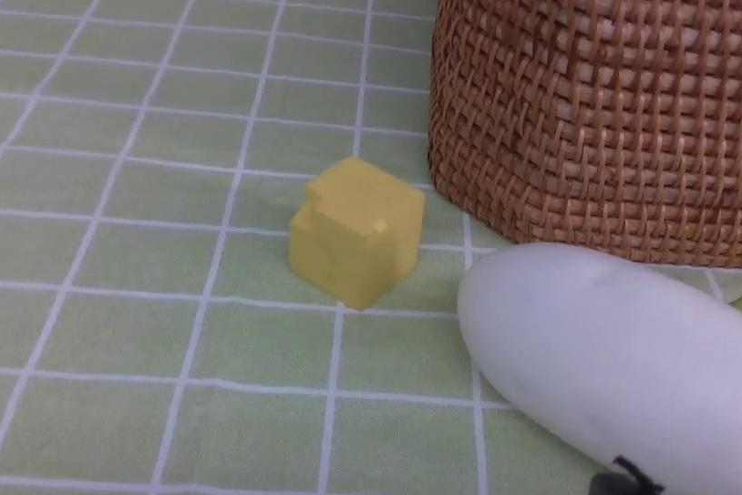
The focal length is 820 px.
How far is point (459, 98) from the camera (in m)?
0.31
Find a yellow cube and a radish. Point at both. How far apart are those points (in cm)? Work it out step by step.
Yellow cube: at (354, 242), depth ≈ 26.8 cm
Radish: at (633, 365), depth ≈ 21.4 cm
Difference in the image plane ≈ 8.4 cm
Depth difference = 26.8 − 21.4 = 5.4 cm
Total distance = √(difference in the image plane² + depth difference²) = √(8.4² + 5.4²) = 10.0 cm
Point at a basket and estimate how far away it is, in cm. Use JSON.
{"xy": [723, 128], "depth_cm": 27.5}
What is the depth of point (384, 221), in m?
0.27
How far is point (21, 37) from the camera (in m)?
0.40
